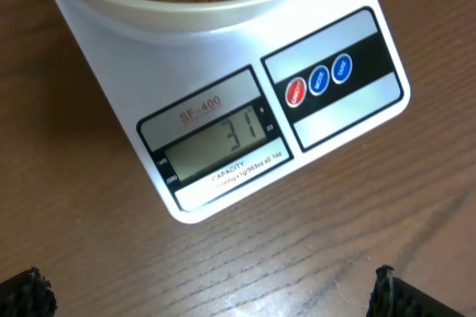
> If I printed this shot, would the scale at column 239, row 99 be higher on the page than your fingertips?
Yes.
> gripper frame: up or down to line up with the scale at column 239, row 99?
Go up.
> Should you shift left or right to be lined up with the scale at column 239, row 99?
It's right for the scale at column 239, row 99.
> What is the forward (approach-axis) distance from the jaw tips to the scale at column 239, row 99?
Close to 11.5 centimetres.
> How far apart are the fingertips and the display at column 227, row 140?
I'd put it at 10.8 centimetres.
